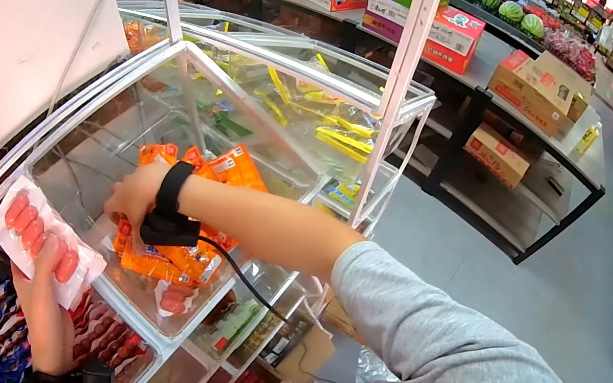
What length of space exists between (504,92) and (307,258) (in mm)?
1338

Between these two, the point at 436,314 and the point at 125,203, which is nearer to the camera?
the point at 436,314

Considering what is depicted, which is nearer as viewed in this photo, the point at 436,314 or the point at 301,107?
the point at 436,314

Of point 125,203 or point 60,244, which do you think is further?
point 125,203

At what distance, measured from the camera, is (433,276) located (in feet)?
5.445

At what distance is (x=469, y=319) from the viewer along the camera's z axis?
207 millimetres

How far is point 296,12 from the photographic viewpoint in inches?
69.88

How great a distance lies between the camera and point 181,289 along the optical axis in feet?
1.286

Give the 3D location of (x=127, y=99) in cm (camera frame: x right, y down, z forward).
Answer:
(-32.2, -17.2, 48.7)

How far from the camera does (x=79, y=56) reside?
0.359 metres

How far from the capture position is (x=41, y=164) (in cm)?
40.0

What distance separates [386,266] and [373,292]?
31mm

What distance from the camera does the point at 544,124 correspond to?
1083 millimetres

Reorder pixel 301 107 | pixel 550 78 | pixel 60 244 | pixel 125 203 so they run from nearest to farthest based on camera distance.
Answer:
pixel 60 244, pixel 125 203, pixel 301 107, pixel 550 78

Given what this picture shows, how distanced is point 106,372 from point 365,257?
0.937 feet

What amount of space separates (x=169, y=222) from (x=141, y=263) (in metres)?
0.106

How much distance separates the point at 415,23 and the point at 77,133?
1.753 feet

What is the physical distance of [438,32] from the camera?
117.5 centimetres

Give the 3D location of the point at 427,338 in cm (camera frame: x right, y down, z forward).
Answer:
(9.4, 11.2, 21.2)

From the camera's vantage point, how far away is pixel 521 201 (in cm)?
165.1

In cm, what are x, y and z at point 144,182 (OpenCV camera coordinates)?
(-18.6, -1.3, 32.8)

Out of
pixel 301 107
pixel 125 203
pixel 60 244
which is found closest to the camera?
pixel 60 244

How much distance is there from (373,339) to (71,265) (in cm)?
29.5
